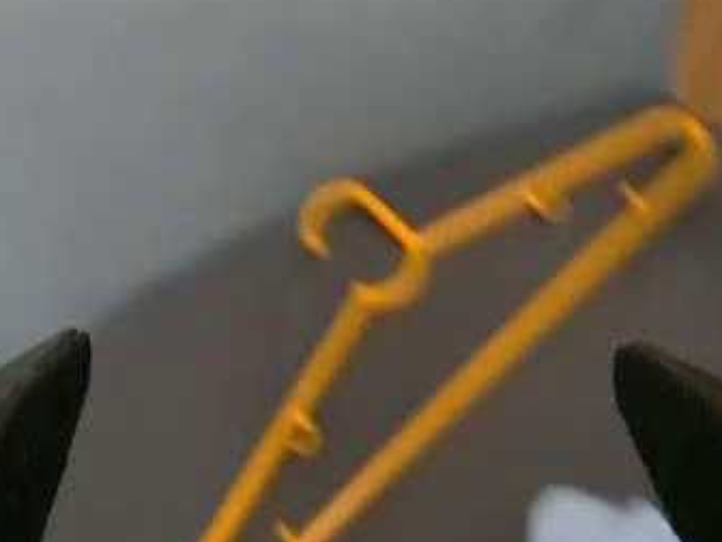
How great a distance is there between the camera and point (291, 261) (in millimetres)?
594

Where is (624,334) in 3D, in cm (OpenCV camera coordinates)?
(17.0, 3.2, 47.1)

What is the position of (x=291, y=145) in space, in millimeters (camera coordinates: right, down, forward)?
(-59, -76, 580)

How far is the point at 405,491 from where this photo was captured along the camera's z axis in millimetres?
442

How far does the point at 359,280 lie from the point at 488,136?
0.141m

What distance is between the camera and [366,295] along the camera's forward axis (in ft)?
1.764

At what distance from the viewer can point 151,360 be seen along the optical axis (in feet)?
1.949

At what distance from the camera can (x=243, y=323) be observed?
1.883ft

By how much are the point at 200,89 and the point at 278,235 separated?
12.1 centimetres

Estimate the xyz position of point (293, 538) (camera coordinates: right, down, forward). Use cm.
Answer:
(-4.4, 13.0, 44.1)

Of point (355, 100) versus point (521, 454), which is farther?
point (355, 100)

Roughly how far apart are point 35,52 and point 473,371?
0.365m

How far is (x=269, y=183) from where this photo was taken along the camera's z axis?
1.954 ft

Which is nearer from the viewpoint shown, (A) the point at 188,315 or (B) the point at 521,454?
(B) the point at 521,454

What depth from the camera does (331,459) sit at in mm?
471

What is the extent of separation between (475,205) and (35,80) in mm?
347

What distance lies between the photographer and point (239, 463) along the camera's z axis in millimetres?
496

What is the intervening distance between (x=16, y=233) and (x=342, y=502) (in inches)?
13.41

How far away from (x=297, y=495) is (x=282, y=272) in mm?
173

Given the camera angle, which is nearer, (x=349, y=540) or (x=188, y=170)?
(x=349, y=540)

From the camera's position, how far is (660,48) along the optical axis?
0.571 m
